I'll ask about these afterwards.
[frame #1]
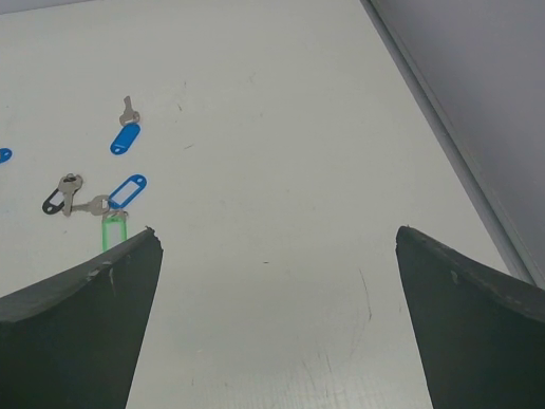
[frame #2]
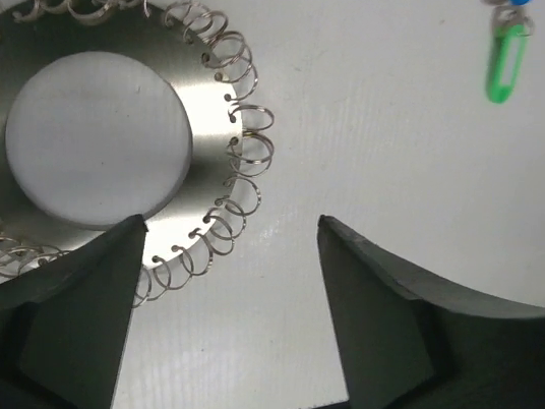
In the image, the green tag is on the right.
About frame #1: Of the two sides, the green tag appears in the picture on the left.
